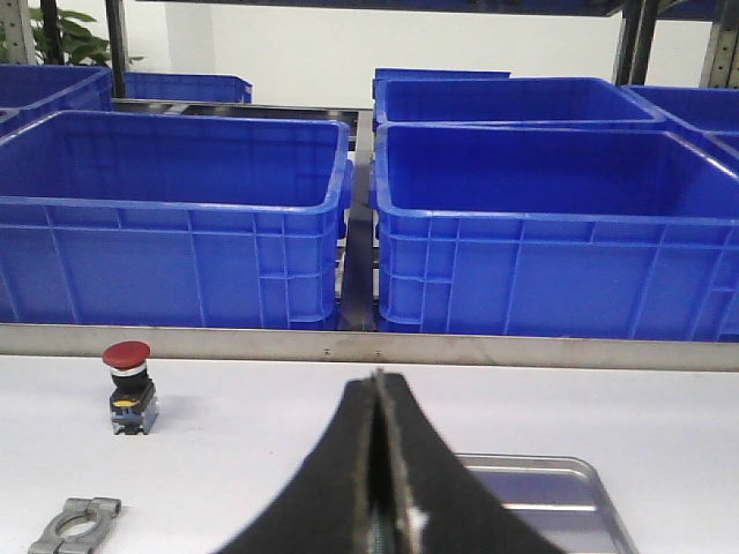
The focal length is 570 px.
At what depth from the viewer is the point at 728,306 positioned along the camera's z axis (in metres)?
0.593

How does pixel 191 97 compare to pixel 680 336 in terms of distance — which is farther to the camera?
pixel 191 97

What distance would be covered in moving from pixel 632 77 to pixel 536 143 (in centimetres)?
148.1

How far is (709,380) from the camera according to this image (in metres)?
0.606

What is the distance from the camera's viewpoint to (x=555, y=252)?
567mm

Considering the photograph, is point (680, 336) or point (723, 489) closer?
point (723, 489)

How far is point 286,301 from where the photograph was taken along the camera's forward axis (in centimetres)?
60.3

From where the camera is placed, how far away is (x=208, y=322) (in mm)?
623

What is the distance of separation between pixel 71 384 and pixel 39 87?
0.771 m

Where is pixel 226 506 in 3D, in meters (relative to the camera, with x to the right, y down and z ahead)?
(-0.104, 0.181, 0.429)

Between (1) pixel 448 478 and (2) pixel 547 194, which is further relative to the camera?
(2) pixel 547 194

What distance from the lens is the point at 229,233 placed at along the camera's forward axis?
56.4 centimetres

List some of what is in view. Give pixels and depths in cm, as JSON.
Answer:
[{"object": "tray", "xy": [554, 491], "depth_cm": 44.4}, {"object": "button", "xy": [131, 387], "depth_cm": 49.0}]

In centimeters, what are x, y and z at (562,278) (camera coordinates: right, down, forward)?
(20.1, 1.5, 58.3)

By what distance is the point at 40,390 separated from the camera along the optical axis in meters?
0.563

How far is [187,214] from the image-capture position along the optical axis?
55.3cm

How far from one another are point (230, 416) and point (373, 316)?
0.625 feet

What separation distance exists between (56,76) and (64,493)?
91.3cm
